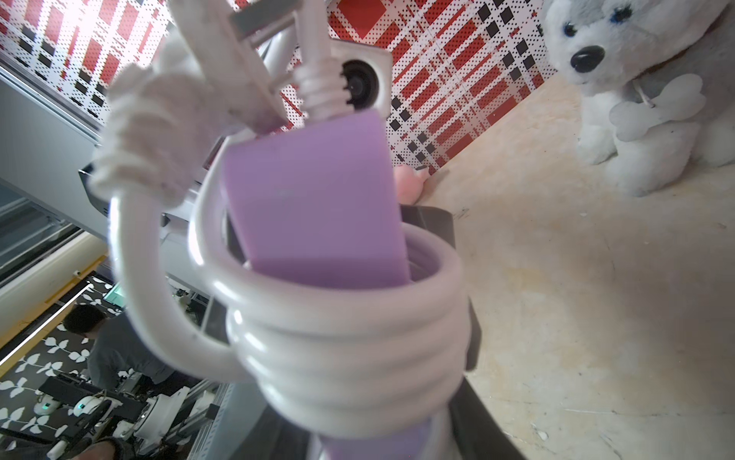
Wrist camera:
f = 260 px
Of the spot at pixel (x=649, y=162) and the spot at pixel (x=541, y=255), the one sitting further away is the spot at pixel (x=541, y=255).
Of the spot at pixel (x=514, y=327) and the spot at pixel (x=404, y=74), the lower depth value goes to the spot at pixel (x=514, y=327).
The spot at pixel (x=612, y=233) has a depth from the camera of 27.0 cm.
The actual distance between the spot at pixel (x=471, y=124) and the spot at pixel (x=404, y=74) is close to 19.6 cm.
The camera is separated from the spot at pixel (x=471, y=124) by 62.6 cm.
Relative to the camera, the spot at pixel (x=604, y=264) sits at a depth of 25.9 cm.
